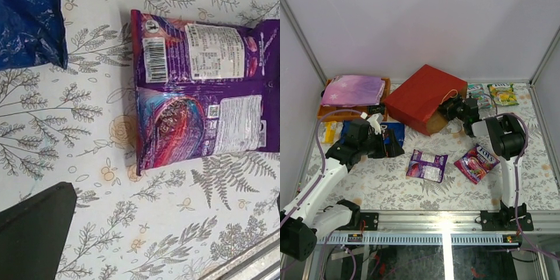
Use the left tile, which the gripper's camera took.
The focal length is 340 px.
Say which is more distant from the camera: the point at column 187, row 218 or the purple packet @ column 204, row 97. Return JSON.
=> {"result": "point at column 187, row 218"}
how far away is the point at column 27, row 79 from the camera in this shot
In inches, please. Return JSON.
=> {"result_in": 10.5}
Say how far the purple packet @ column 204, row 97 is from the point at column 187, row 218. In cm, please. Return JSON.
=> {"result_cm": 12.6}
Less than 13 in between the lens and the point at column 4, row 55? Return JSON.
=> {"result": true}
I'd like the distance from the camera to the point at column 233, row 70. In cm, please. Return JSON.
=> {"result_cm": 30.3}
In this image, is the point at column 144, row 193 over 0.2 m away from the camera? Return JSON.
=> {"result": true}
